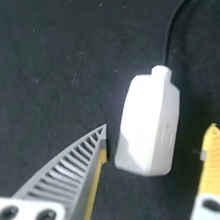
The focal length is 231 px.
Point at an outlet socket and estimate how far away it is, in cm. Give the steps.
Position in the image: (148, 114)
Edge pixels: (141, 175), (157, 65)
Size in the image = √((157 − 141)² + (175 − 65)²) = 111 px
Physical size ≈ 5.7 cm
Depth = focal length × physical size ÷ size in the image = 231 × 5.7 ÷ 111 = 11.9 cm
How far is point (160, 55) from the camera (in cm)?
15.3
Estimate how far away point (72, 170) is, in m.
0.093
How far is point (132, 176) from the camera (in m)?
0.142
